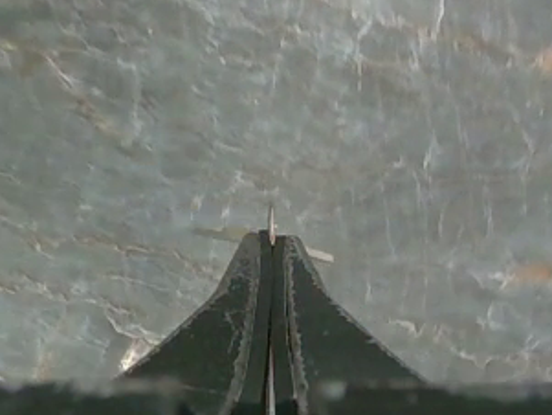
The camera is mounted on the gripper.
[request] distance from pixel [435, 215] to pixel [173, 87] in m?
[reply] Looks like 0.125 m.
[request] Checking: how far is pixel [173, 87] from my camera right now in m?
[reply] It's 0.283 m away.
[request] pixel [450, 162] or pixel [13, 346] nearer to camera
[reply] That's pixel [13, 346].
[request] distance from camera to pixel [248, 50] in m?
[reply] Maybe 0.291 m.
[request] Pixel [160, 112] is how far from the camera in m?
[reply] 0.282 m or so.
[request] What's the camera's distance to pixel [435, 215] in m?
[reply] Around 0.313 m.
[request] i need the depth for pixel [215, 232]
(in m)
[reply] I'd say 0.289 m.
